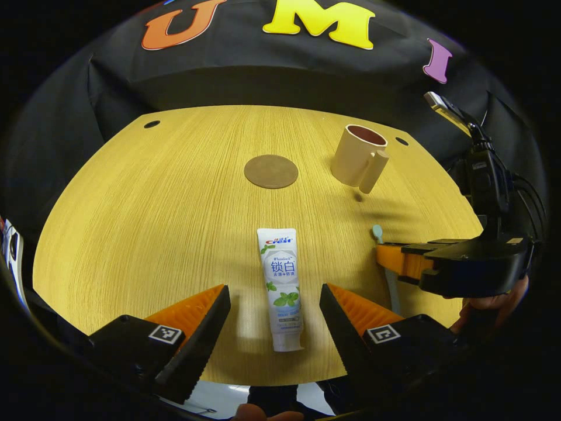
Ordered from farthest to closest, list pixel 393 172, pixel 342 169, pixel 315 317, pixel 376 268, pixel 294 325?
pixel 393 172
pixel 342 169
pixel 376 268
pixel 315 317
pixel 294 325

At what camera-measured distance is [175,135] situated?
36.7cm

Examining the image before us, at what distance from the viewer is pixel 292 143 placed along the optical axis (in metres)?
0.379

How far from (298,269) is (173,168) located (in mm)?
282

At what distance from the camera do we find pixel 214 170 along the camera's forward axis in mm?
297

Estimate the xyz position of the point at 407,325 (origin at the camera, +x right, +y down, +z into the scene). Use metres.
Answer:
(0.067, 0.067, 0.062)

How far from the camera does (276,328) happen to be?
14.3 centimetres

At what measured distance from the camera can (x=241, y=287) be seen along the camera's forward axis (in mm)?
184

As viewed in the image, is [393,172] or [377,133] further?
[393,172]

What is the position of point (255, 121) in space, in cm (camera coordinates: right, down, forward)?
(-6.5, -26.8, 44.2)

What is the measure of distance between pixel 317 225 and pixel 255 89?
53.2cm

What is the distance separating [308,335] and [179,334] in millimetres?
147

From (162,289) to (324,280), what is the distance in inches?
7.43

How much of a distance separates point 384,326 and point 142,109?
832 millimetres

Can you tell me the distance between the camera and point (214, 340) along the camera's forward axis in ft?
0.286

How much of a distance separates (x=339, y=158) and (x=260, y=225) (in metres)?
0.179

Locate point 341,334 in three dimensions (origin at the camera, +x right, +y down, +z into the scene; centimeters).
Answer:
(3.8, 8.6, 8.6)

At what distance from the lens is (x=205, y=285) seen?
17.8 cm

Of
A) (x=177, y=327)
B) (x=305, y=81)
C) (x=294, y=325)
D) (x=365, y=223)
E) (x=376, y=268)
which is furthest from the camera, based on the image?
(x=305, y=81)

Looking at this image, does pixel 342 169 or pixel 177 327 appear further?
pixel 342 169

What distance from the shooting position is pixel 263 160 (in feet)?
1.064

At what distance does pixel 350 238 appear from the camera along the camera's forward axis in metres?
0.239

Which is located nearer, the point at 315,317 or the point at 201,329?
the point at 201,329
